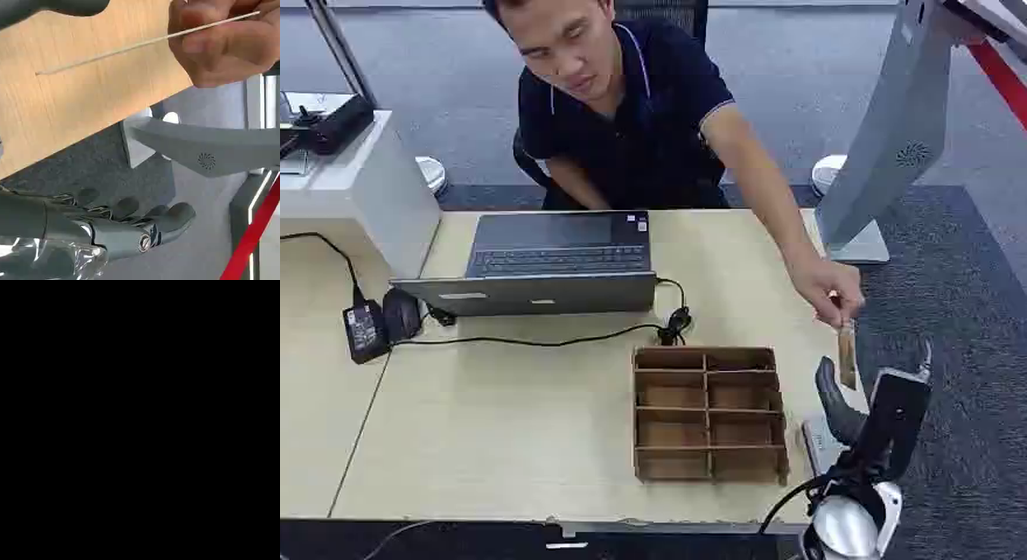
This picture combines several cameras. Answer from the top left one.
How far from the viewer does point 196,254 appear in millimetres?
2775

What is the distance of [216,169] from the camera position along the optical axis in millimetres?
1316

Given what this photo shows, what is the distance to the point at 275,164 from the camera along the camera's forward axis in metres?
1.09

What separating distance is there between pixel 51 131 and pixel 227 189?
332.6 centimetres

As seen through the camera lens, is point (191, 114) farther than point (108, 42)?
Yes

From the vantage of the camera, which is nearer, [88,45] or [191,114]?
[88,45]

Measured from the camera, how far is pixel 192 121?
2.19m

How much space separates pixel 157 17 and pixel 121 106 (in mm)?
176

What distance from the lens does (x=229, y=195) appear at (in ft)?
11.27

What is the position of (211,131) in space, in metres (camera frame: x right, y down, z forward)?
(0.386, -0.046, 1.394)

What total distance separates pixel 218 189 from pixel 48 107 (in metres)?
3.04

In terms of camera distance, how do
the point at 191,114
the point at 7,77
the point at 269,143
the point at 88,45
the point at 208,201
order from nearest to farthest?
the point at 7,77
the point at 88,45
the point at 269,143
the point at 191,114
the point at 208,201

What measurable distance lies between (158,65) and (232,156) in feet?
2.92

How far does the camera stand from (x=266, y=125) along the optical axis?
3201 mm

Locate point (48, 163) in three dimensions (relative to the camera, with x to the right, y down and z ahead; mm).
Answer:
(-447, 115, 1203)

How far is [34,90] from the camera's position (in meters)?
0.28

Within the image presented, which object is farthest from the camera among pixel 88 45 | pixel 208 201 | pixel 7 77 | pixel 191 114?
pixel 208 201

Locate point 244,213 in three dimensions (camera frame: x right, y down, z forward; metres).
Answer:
(1.338, 0.953, 3.308)

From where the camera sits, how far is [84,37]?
0.32 metres

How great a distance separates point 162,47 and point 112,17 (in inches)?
5.19

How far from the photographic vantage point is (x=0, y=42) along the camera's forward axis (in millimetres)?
245

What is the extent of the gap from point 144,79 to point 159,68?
0.05 metres

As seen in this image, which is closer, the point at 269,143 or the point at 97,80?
the point at 97,80
